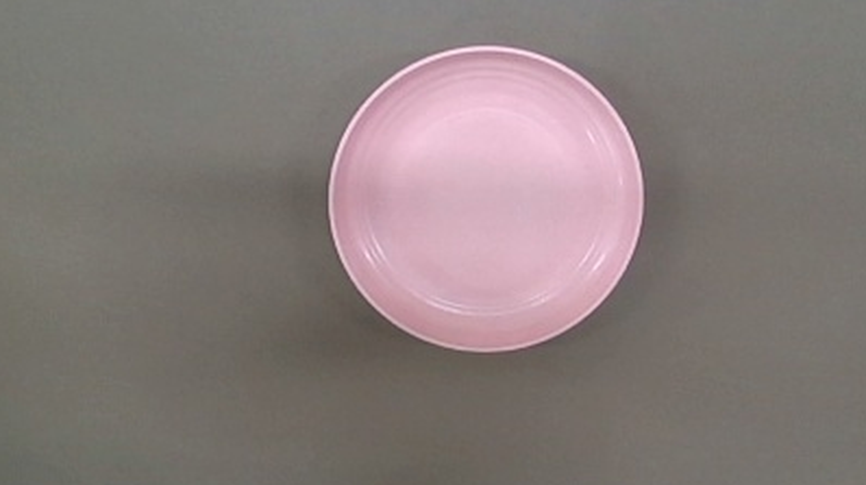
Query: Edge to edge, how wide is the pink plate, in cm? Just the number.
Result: 19.9
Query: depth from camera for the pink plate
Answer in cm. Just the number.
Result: 55.2
